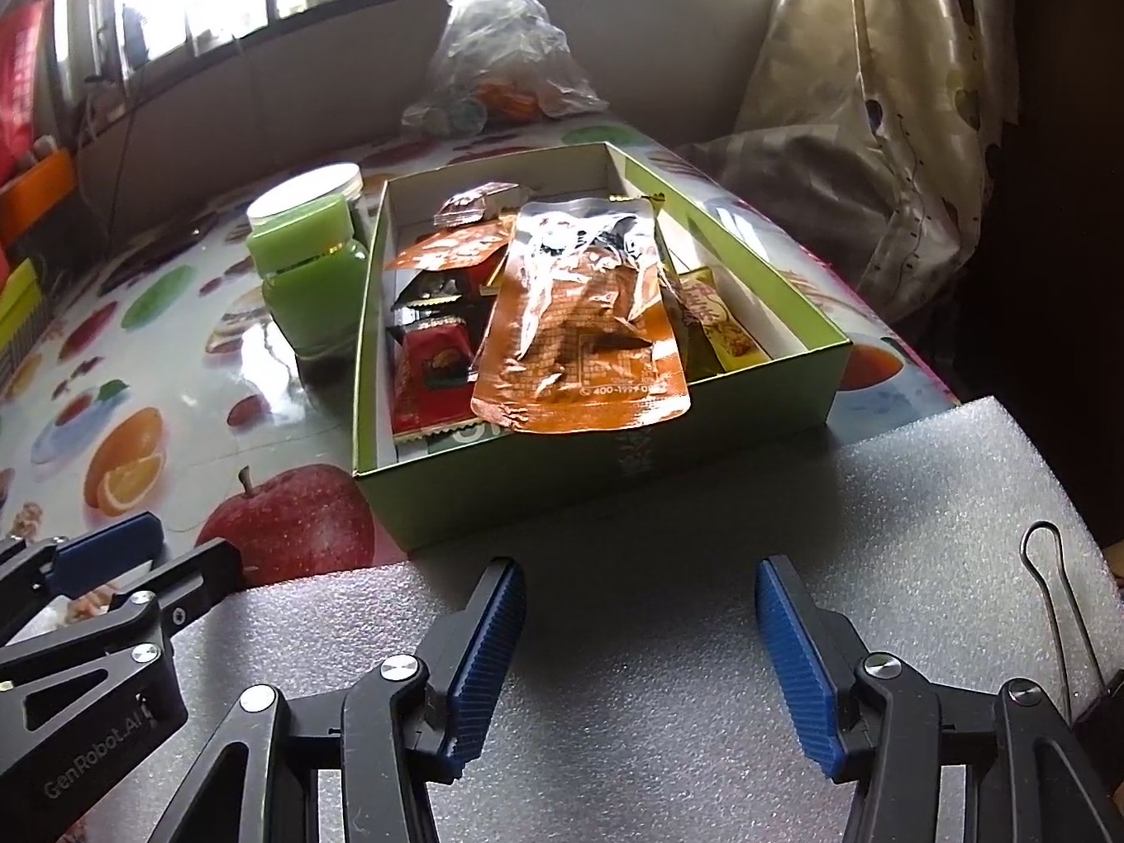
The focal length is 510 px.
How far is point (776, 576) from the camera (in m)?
0.105
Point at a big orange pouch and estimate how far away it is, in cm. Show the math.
Pixel: (580, 353)
Edges: (490, 321), (664, 310)
Span in pixels = sqrt((664 - 490)^2 + (321 - 310)^2) = 174 px
Real span: about 5.1 cm
Depth = focal length * real span / span in pixels = 510 * 5.1 / 174 = 14.9 cm
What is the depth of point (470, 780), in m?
0.092
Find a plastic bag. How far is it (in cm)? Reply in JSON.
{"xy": [502, 65], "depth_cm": 41.6}
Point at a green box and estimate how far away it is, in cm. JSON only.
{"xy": [429, 498], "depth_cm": 12.3}
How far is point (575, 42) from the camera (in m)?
0.533
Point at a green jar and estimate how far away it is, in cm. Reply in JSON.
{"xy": [309, 259], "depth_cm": 16.9}
